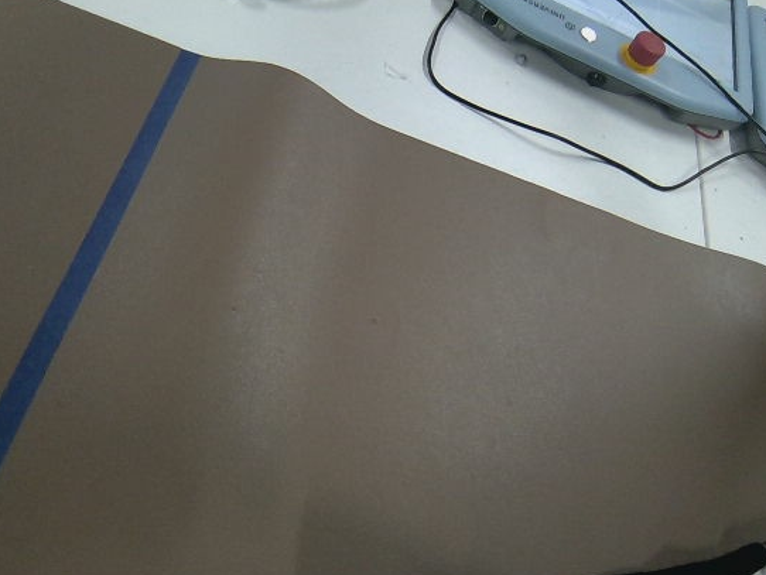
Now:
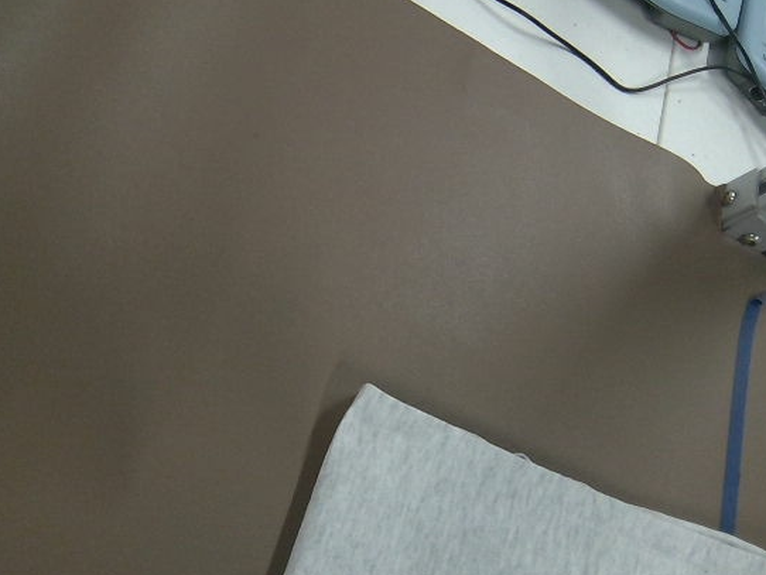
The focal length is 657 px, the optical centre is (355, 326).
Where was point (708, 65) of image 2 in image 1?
[734, 151]
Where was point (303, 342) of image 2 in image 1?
[458, 520]
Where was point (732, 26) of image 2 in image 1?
[750, 112]
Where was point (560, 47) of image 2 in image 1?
[595, 160]
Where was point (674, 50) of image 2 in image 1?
[698, 142]
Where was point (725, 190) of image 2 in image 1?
out of view
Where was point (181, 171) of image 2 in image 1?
[316, 369]
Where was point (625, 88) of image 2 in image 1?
[663, 187]
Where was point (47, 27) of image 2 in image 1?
[176, 256]
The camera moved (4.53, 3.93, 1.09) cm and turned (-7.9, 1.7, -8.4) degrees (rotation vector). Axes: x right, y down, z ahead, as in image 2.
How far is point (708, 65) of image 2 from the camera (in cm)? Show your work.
Same point in image 1: (734, 151)
Lens distortion: small
Without the rotation = (734, 151) rotated by (7.9, -1.7, 8.4) degrees = (752, 113)
Disparity in y = 113 - 65 = 48 px
Pixels from centre = 113 - 326 = -213 px
Depth = (focal length × move down - pixels from centre × move ahead) / disparity = (657 × 3.93 - (-213) × 1.09) / 48 = (2582.01 - (-232.17)) / 48 = 2814.18 / 48 = 58.6 cm
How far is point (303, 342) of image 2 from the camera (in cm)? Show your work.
Same point in image 1: (458, 520)
Lens distortion: small
Without the rotation = (458, 520) rotated by (7.9, -1.7, 8.4) degrees = (413, 436)
Disparity in x = 413 - 303 = 110 px
Pixels from centre = 413 - 355 = 58 px
Depth = (focal length × move right - pixels from centre × move ahead) / disparity = (657 × 4.53 - 58 × 1.09) / 110 = (2976.21 - 63.22) / 110 = 2912.99 / 110 = 26.5 cm
